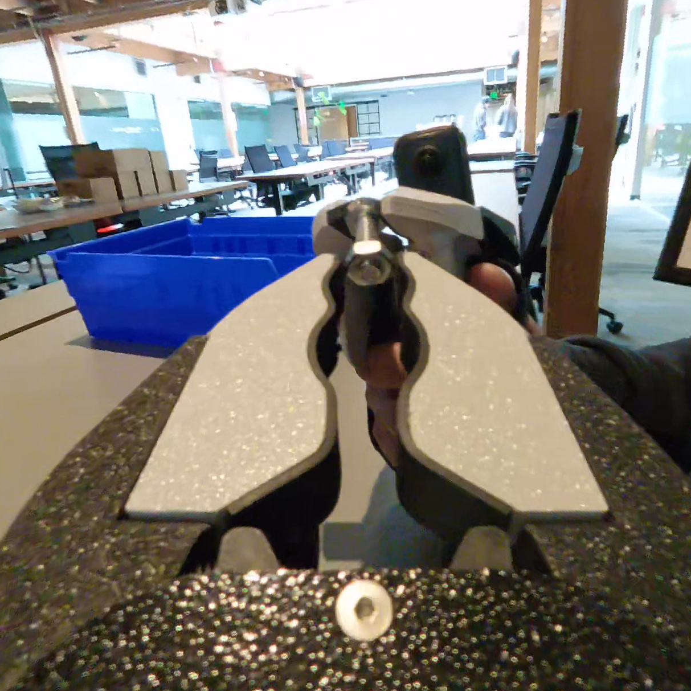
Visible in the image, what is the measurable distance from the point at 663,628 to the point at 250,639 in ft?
0.15

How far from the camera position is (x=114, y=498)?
0.227 feet

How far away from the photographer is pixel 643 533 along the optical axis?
63mm

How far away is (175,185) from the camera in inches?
117.34

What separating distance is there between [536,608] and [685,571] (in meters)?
0.02

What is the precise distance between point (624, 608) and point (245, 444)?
0.06 metres

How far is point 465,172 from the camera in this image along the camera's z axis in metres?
0.27

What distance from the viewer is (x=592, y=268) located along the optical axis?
1.59 metres

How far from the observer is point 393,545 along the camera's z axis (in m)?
0.24

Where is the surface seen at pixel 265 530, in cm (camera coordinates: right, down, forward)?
(-1.1, 2.6, 7.1)

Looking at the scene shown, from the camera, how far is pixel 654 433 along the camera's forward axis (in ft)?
0.93

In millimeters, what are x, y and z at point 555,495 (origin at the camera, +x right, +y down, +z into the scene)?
(31, 21, 68)

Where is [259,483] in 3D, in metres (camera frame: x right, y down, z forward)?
(-0.012, 0.020, 0.070)

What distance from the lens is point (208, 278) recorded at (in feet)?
1.40

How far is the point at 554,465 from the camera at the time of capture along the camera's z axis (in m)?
0.07

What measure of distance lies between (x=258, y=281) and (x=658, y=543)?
37.4 centimetres
